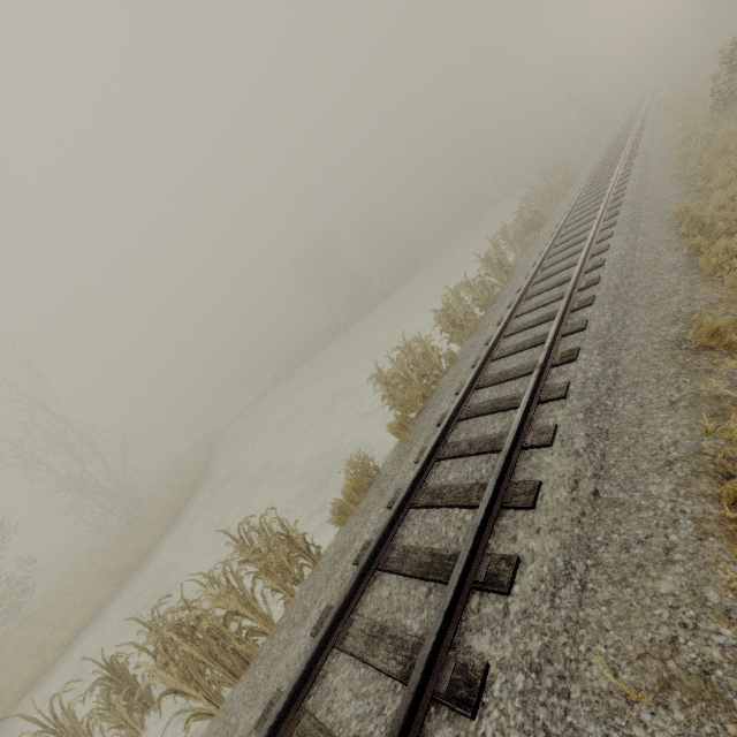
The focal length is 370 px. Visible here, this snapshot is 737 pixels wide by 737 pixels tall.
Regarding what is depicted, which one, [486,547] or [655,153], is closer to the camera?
[486,547]

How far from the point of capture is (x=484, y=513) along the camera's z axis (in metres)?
4.21

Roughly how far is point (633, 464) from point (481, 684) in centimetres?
264

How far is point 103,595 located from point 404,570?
1628 centimetres

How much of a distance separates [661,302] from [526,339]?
2355 mm

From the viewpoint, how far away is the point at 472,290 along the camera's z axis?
539 inches

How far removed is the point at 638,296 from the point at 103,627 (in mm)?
18205

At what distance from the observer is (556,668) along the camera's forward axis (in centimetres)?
285

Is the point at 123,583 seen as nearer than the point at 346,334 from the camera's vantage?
Yes

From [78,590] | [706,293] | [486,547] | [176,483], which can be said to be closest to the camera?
[486,547]

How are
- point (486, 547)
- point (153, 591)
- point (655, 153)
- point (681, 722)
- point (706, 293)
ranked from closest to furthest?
point (681, 722)
point (486, 547)
point (706, 293)
point (153, 591)
point (655, 153)

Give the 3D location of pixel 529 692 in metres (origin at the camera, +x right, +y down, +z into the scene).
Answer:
(1.22, 2.45, 2.79)

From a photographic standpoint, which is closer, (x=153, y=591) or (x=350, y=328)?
(x=153, y=591)

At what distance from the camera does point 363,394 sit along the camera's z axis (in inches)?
650

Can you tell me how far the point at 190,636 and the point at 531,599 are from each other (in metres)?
5.27

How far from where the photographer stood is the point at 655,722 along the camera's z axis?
233 centimetres

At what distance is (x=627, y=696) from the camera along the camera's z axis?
8.13 feet

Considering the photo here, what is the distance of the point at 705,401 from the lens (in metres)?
4.16

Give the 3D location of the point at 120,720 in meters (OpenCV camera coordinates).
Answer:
(-4.29, 6.08, 6.37)

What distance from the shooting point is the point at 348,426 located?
14008 millimetres

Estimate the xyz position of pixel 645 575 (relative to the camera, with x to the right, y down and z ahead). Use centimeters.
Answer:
(228, 170, 303)

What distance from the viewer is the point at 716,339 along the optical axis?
476 cm
